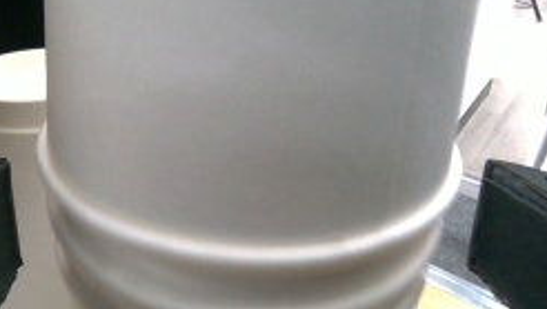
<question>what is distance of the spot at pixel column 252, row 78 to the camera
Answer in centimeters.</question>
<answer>7</answer>
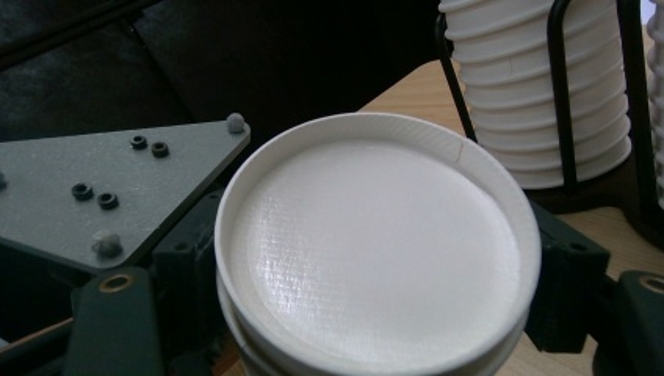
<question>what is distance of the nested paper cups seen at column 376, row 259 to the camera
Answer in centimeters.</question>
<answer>7</answer>
